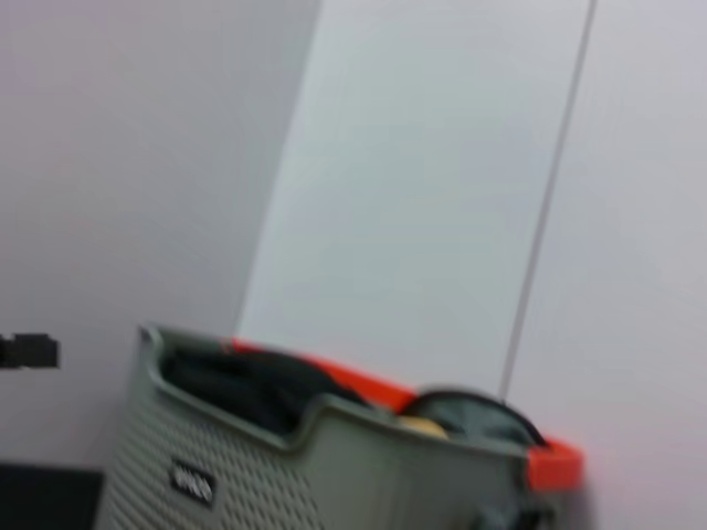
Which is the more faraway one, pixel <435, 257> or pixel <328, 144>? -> It would be pixel <328, 144>.
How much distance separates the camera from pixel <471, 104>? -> Approximately 70.0 centimeters.
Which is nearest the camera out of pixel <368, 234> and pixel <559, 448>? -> Going with pixel <559, 448>.
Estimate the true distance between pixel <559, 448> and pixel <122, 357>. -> About 49.7 centimeters apart.
